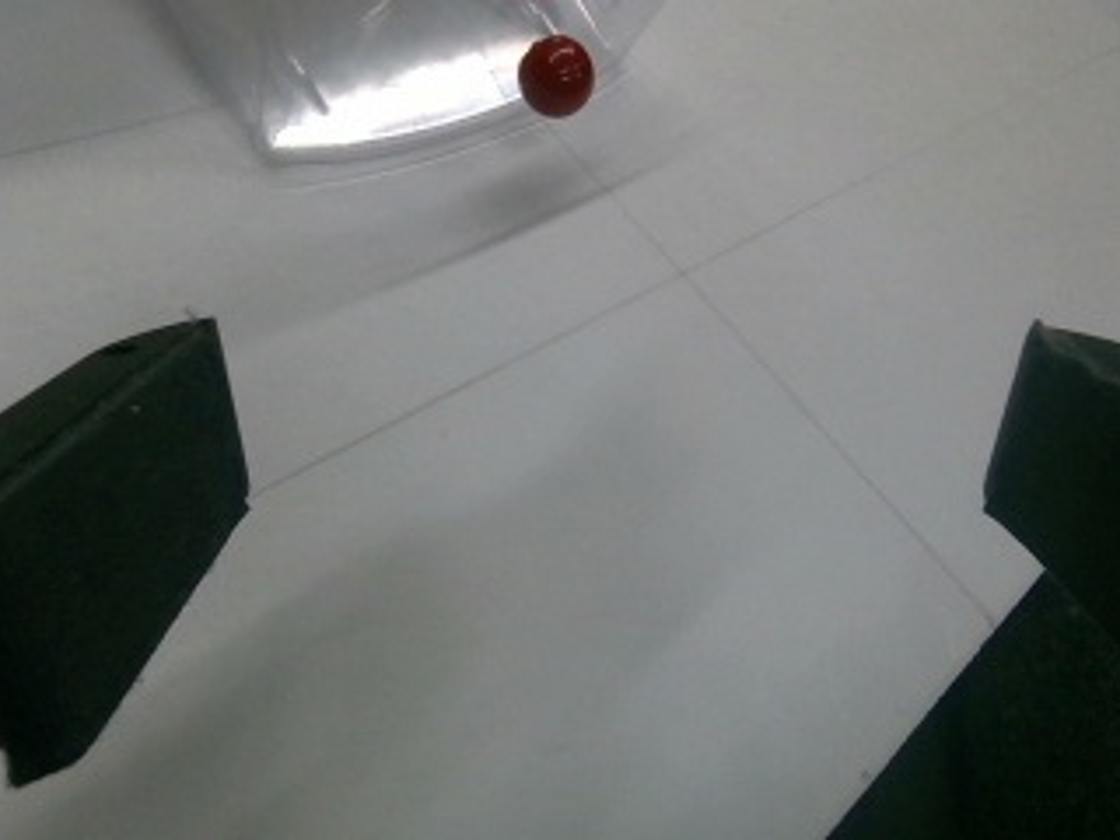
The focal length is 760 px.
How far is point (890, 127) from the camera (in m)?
0.25
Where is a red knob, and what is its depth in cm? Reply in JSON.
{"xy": [554, 75], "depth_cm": 16.7}
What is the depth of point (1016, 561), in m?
0.18
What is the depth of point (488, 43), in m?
0.22
